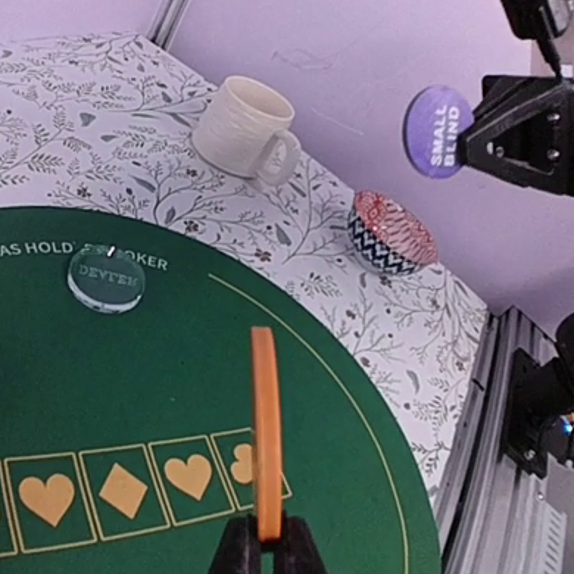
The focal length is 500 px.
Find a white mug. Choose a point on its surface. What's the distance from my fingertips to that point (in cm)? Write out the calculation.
Where the fingertips would meet: pixel (267, 537), depth ≈ 9.4 cm
White mug: pixel (245, 128), depth ≈ 52.2 cm
Ahead = object depth - fingertip depth = 52.2 - 9.4 = 42.8 cm
Right of the fingertips ≈ -2.2 cm
Down from the fingertips ≈ -21.8 cm
Straight-line distance = √(ahead² + right² + down²) = √(42.8² + (-2.2)² + (-21.8)²) = 48.1 cm
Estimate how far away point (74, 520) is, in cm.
24.1
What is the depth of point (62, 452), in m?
0.265
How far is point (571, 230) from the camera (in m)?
0.623
